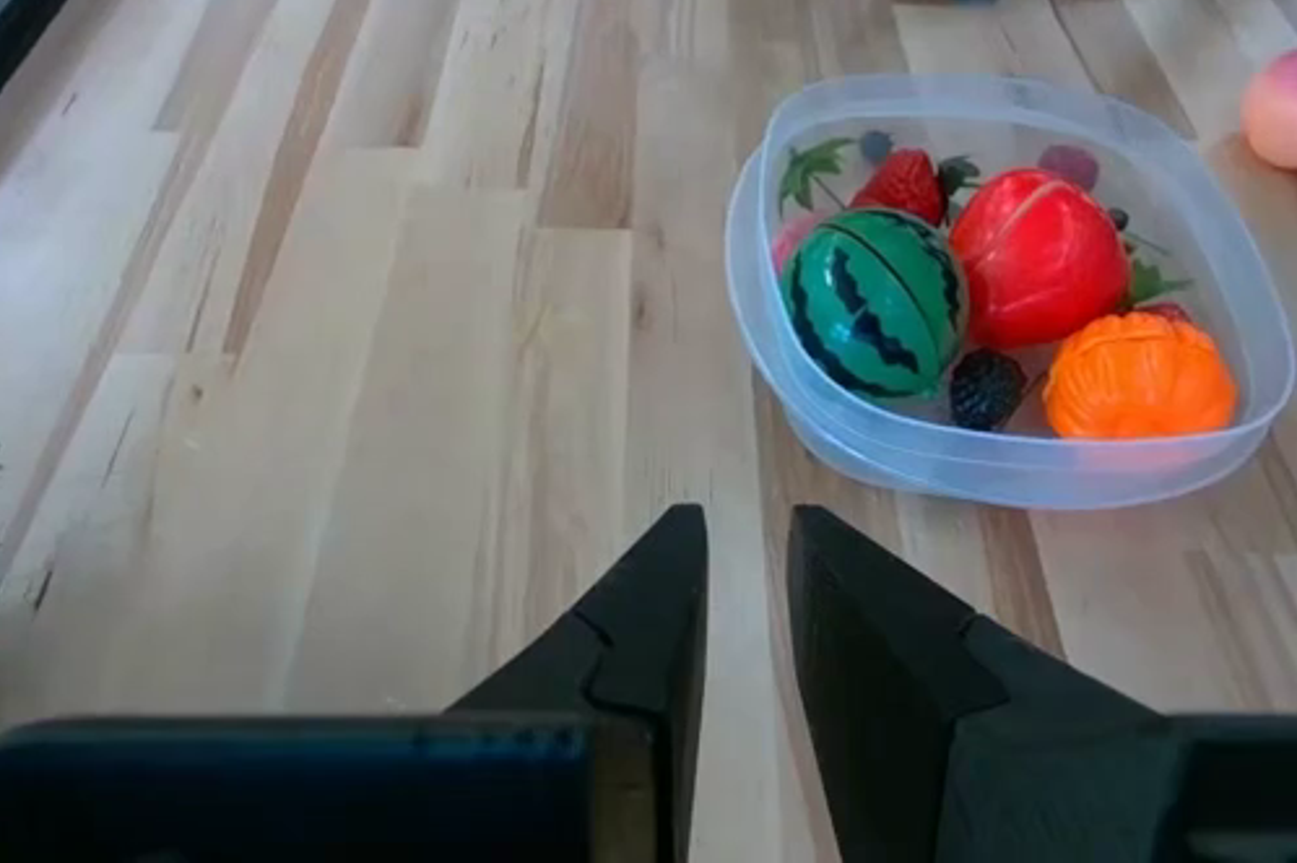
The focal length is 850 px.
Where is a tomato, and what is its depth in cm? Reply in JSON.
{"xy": [1040, 256], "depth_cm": 25.4}
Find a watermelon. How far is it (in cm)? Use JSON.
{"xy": [872, 300], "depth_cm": 23.8}
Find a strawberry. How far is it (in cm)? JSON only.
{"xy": [903, 183], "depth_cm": 29.4}
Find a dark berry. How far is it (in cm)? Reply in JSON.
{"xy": [986, 388], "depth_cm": 26.6}
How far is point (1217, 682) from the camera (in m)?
0.244
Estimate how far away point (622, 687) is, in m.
0.062
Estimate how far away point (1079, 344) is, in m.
0.253
